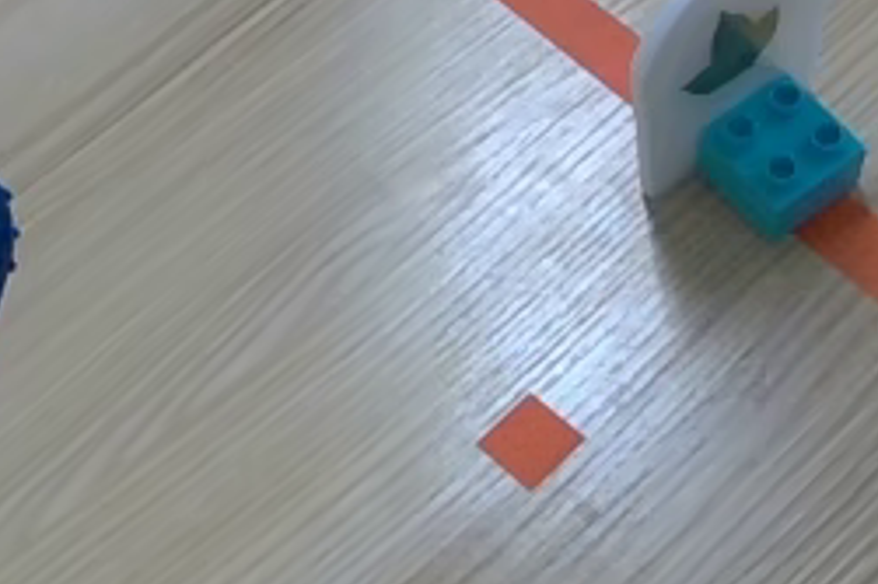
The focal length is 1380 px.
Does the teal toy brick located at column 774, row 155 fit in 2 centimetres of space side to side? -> no
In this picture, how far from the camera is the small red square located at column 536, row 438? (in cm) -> Relative to the camera, the small red square located at column 536, row 438 sits at a depth of 35.6 centimetres.
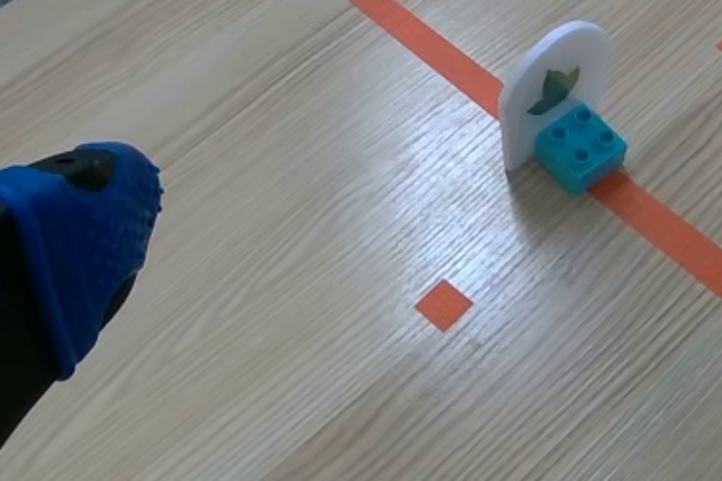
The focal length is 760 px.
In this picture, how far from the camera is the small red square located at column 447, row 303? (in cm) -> Relative to the camera, the small red square located at column 447, row 303 sits at a depth of 35.6 centimetres.
